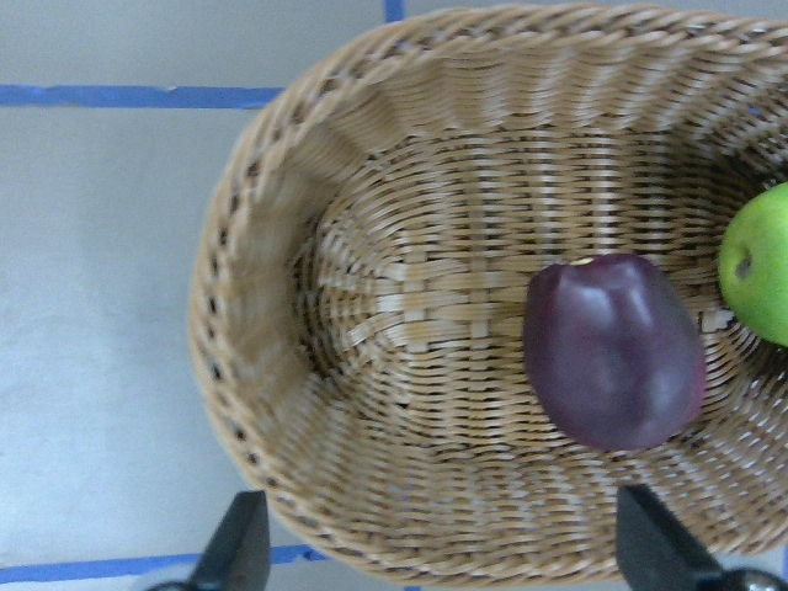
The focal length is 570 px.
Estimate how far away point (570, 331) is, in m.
0.246
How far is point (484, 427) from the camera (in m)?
0.303
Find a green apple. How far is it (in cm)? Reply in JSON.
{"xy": [754, 251], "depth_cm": 26.4}
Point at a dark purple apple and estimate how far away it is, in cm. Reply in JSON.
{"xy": [611, 339], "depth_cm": 23.9}
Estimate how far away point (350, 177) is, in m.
0.281
